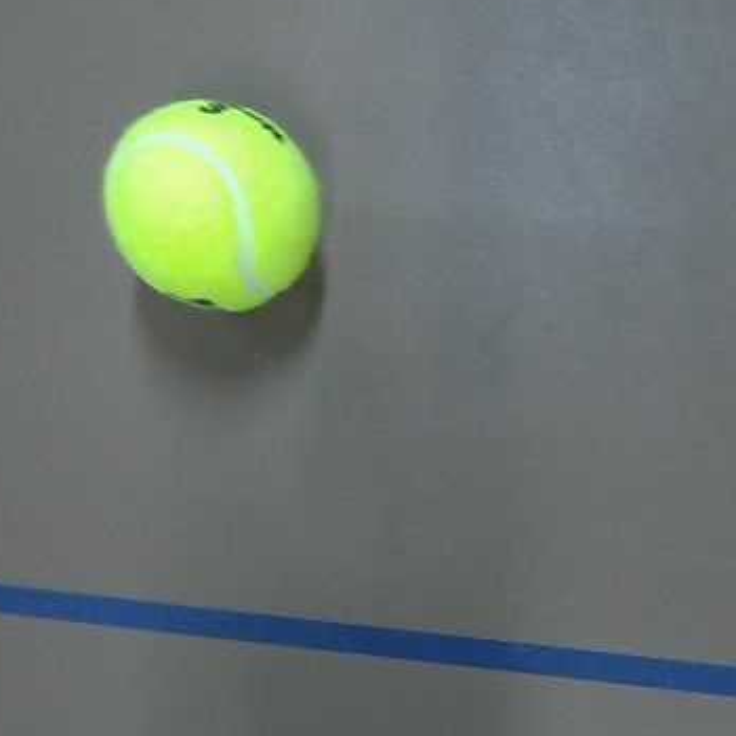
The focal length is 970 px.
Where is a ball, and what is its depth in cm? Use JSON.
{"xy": [209, 188], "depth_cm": 29.8}
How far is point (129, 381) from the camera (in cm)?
35.6
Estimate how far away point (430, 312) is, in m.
0.35
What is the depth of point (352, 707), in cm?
33.9
